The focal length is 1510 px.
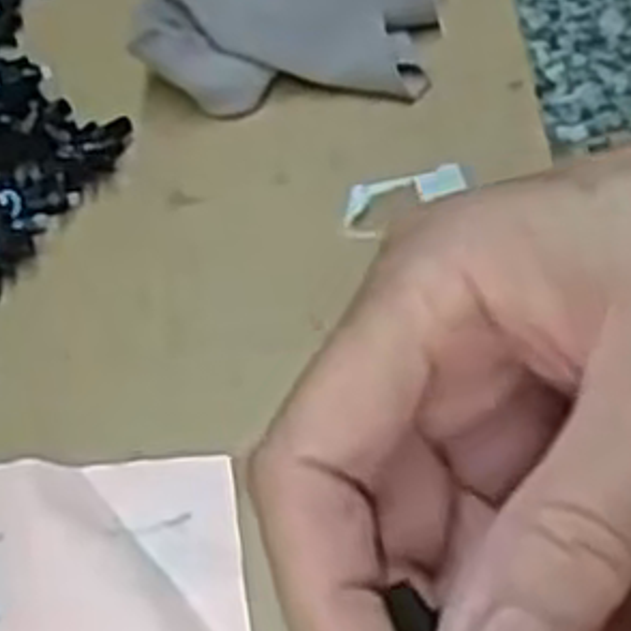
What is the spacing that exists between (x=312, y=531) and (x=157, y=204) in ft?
0.572

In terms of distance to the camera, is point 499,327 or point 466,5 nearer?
point 499,327

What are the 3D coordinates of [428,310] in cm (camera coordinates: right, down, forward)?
(1.7, -0.1, 22.8)

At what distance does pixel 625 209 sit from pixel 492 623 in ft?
0.210

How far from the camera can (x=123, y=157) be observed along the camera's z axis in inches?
15.39

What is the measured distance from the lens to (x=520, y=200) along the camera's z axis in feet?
0.767

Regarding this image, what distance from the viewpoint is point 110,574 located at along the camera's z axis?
31.8 centimetres

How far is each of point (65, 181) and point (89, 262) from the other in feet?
0.075

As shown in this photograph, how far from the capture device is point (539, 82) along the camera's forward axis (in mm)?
397

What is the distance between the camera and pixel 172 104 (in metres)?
0.396

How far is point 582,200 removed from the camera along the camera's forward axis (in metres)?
0.232

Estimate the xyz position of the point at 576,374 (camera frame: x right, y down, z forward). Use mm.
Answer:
(39, 9, 231)

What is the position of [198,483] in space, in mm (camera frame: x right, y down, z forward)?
(-26, 36, 335)

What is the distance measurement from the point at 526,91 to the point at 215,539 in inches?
5.60

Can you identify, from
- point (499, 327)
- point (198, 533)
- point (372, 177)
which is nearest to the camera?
point (499, 327)

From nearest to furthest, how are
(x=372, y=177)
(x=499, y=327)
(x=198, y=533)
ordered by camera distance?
(x=499, y=327) → (x=198, y=533) → (x=372, y=177)

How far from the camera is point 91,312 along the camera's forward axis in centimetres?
36.7

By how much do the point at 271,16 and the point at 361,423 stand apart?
188 millimetres

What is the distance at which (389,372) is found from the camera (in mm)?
228

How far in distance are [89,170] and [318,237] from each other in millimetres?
64

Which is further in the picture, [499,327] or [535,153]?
[535,153]

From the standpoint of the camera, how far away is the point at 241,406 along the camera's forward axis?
341 millimetres
